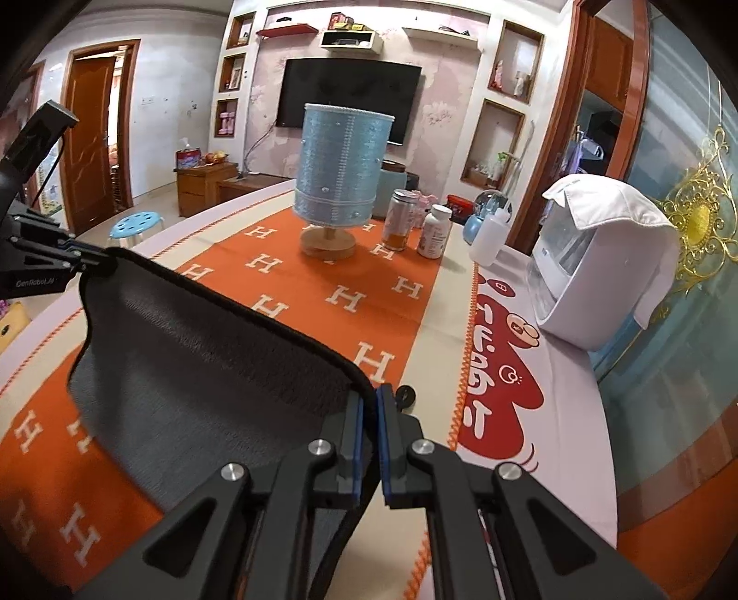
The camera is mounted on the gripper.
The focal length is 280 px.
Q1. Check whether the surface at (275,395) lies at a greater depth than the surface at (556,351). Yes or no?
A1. No.

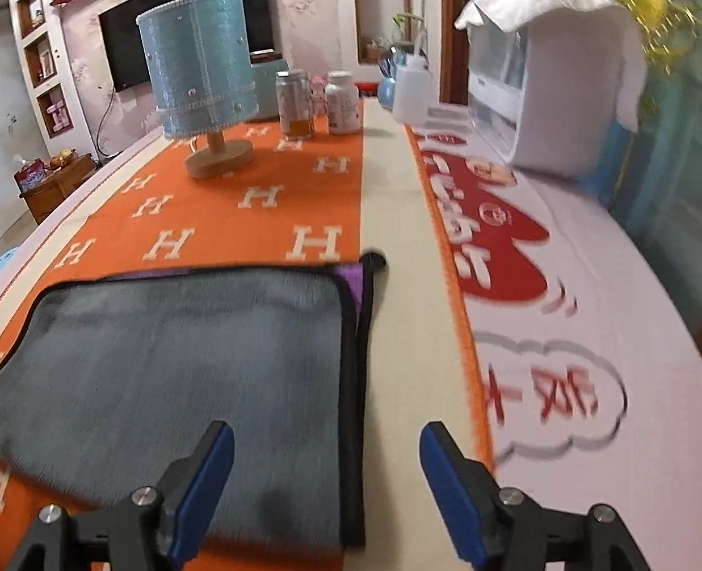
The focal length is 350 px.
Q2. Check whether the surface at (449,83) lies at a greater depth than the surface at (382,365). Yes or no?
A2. Yes.

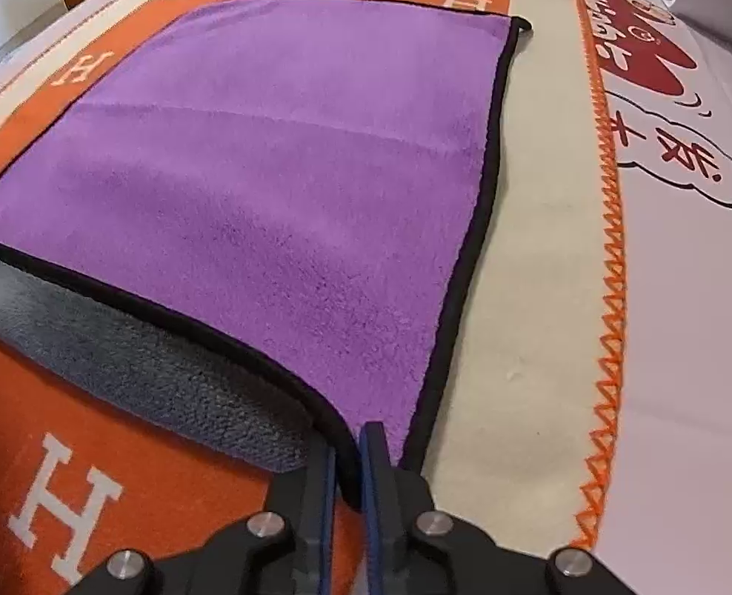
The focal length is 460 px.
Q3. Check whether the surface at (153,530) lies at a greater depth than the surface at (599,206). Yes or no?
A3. No.

